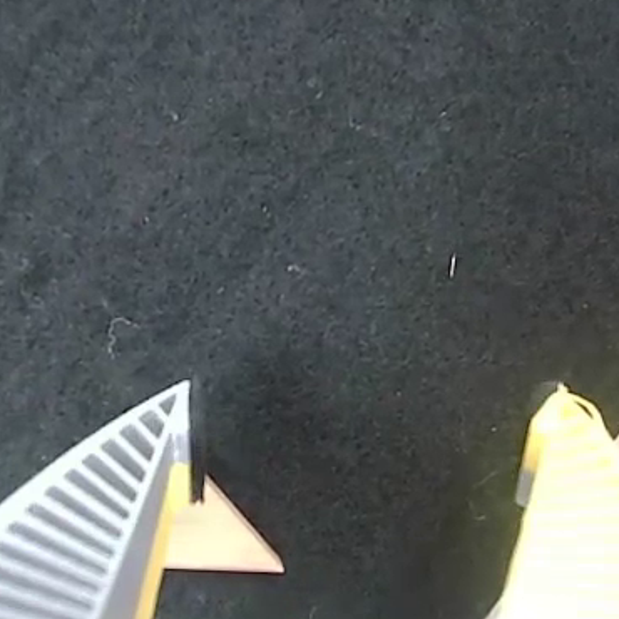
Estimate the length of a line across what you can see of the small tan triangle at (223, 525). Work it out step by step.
True size ≈ 1.5 cm
Edge pixels: (222, 570), (224, 493)
Size in pixels = √((224 - 222)² + (570 - 493)²) = 77 px
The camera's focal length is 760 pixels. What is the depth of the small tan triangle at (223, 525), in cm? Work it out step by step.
Distance from the camera = focal length · true size / size in pixels = 760 · 1.5 / 77 = 14.8 cm
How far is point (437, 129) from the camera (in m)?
0.149
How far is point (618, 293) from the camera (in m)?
0.155
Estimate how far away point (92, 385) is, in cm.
14.4
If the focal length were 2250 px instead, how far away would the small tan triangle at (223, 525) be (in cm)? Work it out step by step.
Distance from the camera = focal length · true size / size in pixels = 2250 · 1.5 / 77 = 43.8 cm
